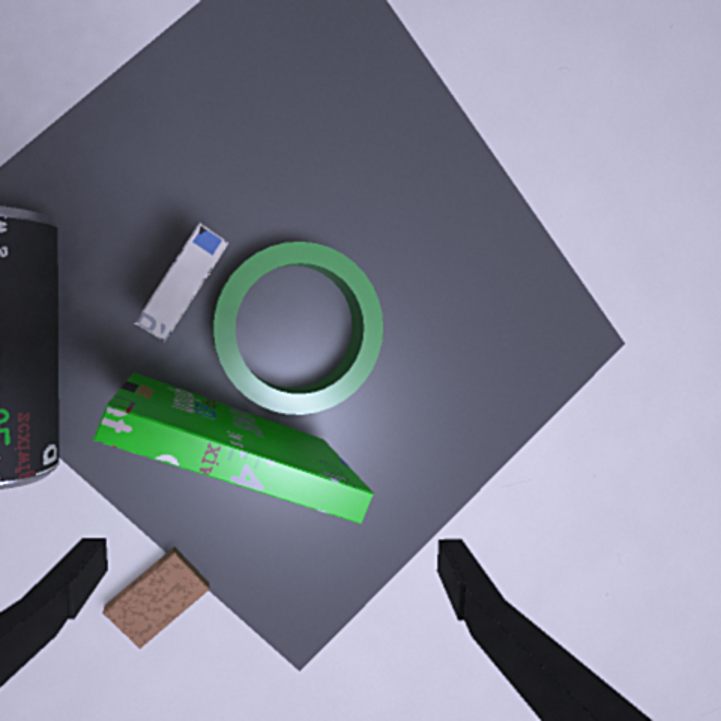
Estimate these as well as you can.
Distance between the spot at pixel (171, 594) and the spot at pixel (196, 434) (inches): 5.9 in
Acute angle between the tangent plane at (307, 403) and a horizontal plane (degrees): 0°
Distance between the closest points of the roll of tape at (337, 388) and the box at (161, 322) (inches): 0.4 in
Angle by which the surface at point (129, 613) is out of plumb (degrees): 90°
